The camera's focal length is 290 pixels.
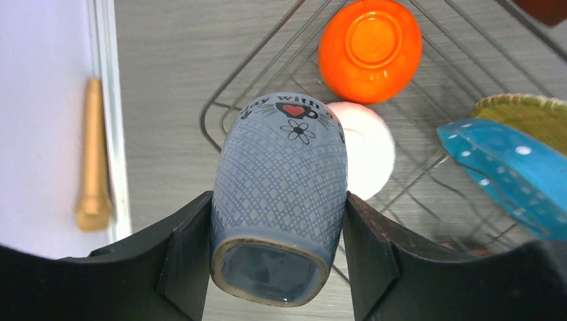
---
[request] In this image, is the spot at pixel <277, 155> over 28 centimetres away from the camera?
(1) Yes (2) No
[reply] 2
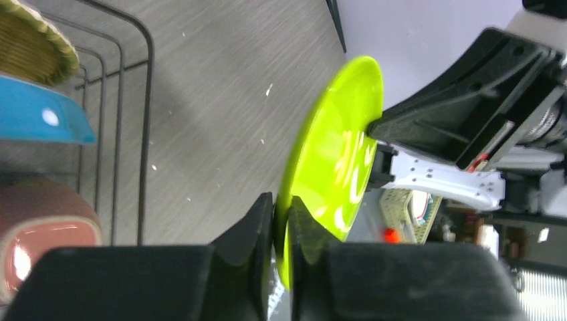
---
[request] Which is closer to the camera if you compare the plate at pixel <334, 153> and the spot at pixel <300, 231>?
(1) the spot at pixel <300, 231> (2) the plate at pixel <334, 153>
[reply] 1
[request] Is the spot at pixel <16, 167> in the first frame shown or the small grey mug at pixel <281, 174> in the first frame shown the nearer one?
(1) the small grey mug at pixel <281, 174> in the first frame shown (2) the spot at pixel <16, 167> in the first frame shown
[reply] 1
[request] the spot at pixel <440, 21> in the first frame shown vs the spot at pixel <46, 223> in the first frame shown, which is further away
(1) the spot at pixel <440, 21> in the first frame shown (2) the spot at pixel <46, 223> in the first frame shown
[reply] 2
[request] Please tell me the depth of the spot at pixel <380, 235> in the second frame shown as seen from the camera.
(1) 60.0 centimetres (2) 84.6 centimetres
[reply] 2
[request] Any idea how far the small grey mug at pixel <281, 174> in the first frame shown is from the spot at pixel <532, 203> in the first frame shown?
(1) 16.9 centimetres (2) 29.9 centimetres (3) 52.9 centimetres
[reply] 2
